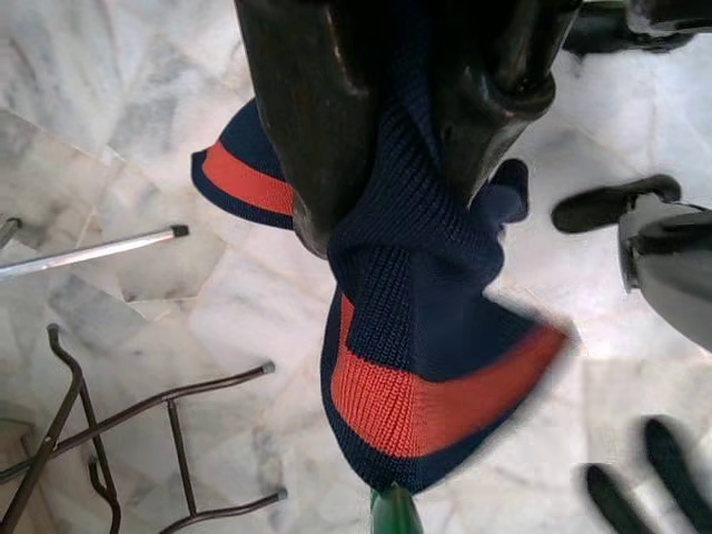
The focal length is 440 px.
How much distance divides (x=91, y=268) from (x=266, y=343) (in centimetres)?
45.7

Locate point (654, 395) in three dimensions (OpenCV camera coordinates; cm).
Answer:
(57.5, 22.7, 83.6)

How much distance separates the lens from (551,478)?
38.16 inches

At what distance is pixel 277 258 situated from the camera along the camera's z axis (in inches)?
36.43

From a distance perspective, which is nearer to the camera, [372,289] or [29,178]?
[372,289]

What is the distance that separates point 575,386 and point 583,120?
503mm

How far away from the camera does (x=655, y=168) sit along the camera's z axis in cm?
70.0

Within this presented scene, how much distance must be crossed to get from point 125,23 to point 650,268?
0.955 metres

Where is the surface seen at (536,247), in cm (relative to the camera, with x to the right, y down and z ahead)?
(32.7, -5.3, 78.8)

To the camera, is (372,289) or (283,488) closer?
(372,289)

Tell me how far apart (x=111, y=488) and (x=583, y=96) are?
1.347 metres

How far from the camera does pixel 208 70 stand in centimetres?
82.4

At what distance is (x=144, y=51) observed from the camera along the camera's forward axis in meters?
0.841

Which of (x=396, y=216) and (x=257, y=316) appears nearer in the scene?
(x=396, y=216)

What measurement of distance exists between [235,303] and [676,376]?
0.894 metres

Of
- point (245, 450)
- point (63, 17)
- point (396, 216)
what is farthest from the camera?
point (245, 450)

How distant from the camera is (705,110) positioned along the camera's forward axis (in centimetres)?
66.0

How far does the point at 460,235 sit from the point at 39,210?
122.7 centimetres

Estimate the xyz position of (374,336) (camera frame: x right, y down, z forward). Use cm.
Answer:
(0.3, 1.0, 7.2)

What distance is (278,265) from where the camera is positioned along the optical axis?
0.931 meters

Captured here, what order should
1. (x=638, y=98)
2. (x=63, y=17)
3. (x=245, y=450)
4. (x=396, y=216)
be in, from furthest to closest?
(x=245, y=450)
(x=63, y=17)
(x=638, y=98)
(x=396, y=216)

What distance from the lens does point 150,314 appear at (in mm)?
1050

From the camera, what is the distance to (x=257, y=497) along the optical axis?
3.938ft
